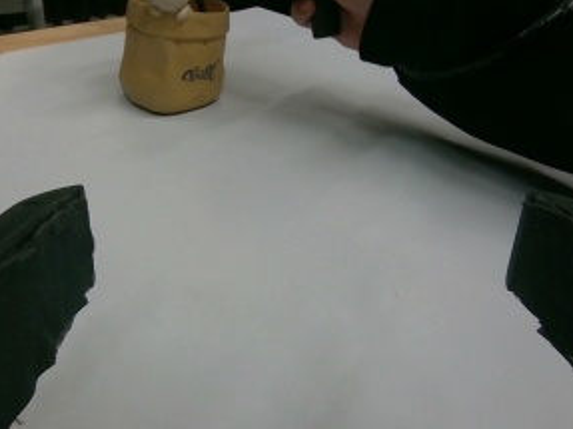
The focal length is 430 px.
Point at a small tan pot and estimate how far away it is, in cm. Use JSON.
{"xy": [172, 60], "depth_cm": 31.2}
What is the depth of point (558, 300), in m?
0.078
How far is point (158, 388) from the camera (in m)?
0.160
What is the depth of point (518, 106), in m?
0.292
